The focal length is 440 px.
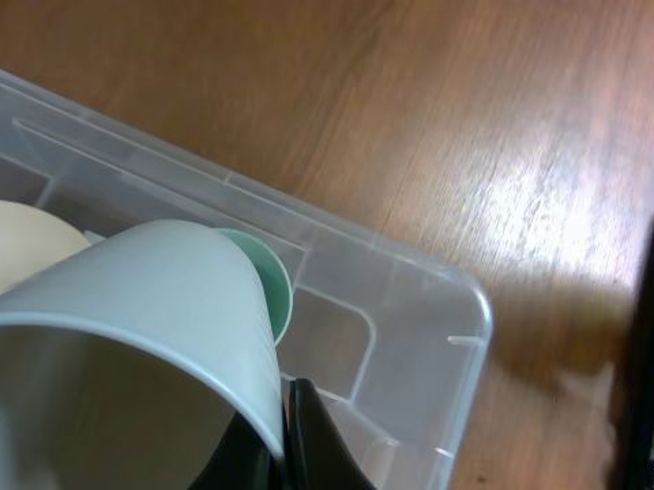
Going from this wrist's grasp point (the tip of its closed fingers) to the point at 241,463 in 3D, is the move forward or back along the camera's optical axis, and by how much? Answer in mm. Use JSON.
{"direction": "back", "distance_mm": 35}

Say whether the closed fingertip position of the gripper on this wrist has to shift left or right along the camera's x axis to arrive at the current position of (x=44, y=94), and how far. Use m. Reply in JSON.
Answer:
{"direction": "left", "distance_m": 0.136}

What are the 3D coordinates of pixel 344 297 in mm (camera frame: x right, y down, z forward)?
(12, 41, 349)

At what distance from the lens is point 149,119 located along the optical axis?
36.0cm

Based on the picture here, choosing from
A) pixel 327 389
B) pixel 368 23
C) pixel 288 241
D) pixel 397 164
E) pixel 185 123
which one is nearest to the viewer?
pixel 288 241

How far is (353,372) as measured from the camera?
1.136 feet

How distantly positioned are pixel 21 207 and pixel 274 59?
0.806 feet

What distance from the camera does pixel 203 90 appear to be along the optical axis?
0.376 m

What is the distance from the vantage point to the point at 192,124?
36.7cm

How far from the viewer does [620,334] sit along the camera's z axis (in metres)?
0.401

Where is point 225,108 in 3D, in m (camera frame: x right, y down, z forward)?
(-0.088, -0.118, 0.376)

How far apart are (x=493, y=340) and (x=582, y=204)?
15.7 cm

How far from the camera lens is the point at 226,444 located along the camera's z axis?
6.5 centimetres

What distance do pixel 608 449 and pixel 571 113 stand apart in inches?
11.82

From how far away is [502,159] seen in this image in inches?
16.44

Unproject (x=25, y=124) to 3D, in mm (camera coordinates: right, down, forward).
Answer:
(-182, -73, 249)

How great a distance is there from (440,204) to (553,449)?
0.711 ft

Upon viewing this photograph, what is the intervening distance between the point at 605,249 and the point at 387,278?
0.847 feet

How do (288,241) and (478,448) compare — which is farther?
(478,448)

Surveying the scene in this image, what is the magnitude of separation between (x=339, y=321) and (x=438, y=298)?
11.1 cm

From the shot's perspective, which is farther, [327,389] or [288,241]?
[327,389]

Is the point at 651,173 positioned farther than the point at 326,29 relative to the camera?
Yes

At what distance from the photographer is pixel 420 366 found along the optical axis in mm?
267

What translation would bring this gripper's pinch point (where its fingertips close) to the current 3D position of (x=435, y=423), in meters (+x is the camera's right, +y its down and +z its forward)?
(0.063, 0.056, 0.131)

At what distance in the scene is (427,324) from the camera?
28.0 cm

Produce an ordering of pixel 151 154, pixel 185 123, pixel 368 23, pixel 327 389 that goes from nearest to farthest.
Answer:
pixel 151 154
pixel 327 389
pixel 185 123
pixel 368 23

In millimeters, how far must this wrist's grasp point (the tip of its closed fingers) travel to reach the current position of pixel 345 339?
260
